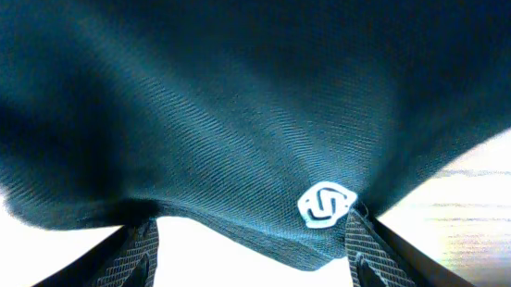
Question: does the black t-shirt at (185, 87) fall within 100mm of gripper tips
(Y/N)
Answer: Y

